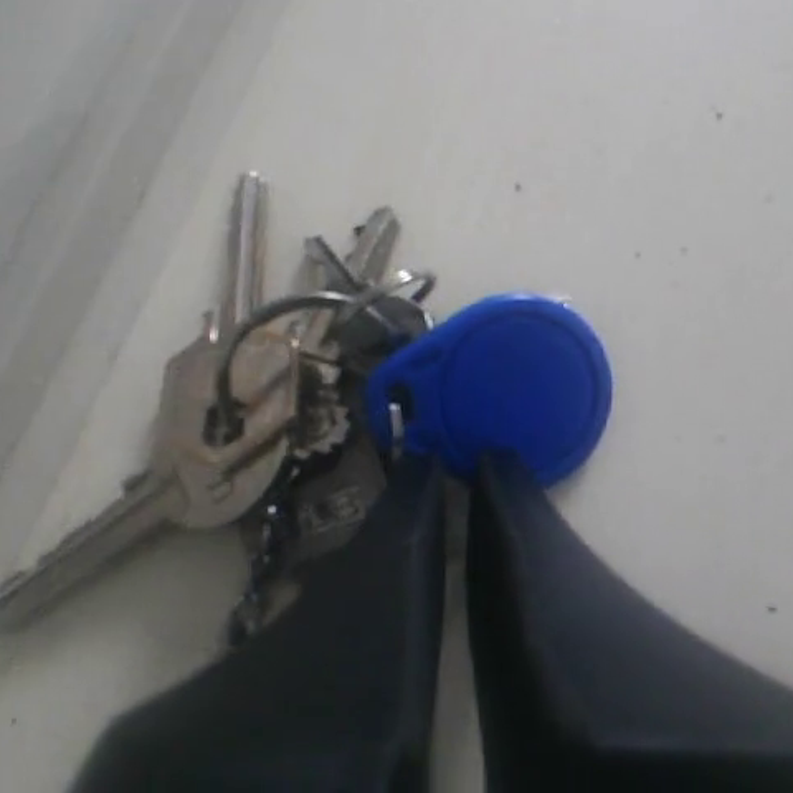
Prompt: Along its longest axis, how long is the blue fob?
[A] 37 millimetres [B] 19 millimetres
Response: A

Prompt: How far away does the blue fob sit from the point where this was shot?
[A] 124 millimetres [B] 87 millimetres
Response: A

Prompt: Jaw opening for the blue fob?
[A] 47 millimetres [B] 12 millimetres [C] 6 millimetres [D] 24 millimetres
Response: D

